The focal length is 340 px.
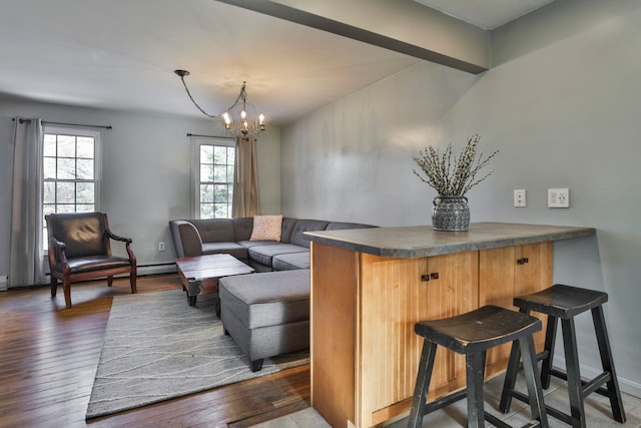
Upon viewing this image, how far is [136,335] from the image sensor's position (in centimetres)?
271

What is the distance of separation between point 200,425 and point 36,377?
1252mm

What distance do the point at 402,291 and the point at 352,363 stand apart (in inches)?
15.0

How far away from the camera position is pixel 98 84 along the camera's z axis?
366 centimetres

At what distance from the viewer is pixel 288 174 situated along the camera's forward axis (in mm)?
5648

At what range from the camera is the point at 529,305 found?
1.58m

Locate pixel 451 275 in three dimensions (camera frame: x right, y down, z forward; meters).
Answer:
(0.64, 0.30, 1.67)

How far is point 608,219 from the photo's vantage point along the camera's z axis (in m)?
1.85

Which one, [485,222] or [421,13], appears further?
[485,222]

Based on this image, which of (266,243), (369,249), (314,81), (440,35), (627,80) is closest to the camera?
(369,249)

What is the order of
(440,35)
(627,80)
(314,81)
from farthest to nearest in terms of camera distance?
(314,81)
(440,35)
(627,80)

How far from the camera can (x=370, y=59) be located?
300 cm

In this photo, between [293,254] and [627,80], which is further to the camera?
[293,254]

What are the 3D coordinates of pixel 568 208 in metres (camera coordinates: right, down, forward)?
(1.47, -0.03, 2.02)

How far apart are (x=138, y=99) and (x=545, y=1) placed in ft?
13.8

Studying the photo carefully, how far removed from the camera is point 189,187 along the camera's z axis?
528 centimetres

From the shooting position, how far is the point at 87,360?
2312 mm

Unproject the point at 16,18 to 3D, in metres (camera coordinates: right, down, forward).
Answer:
(-2.09, -1.35, 2.33)

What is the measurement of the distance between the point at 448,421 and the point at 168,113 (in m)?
4.96

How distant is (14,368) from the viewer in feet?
7.16

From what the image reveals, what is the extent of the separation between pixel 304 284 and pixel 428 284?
1.06 meters

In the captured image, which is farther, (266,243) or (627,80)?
(266,243)

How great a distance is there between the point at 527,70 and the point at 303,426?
2.47 meters
